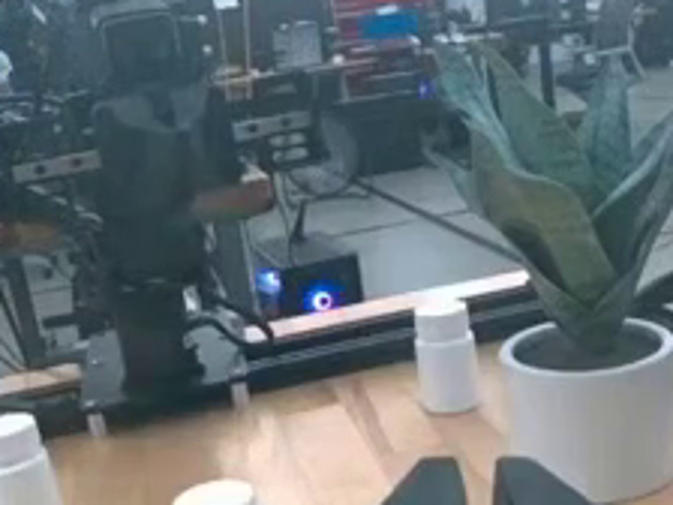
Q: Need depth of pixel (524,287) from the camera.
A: Around 33.1in.
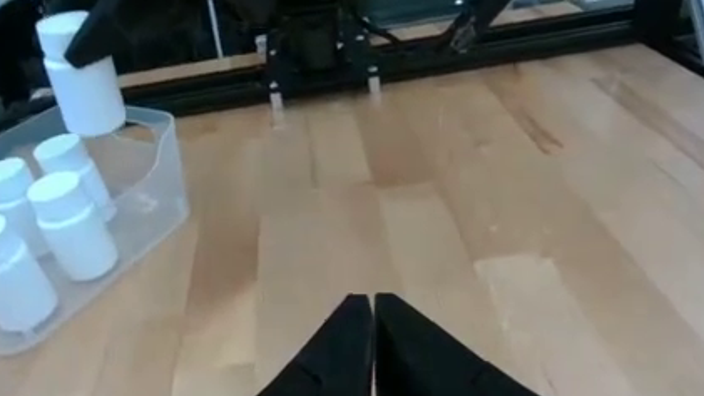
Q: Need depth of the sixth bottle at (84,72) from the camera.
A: Around 13.2in.
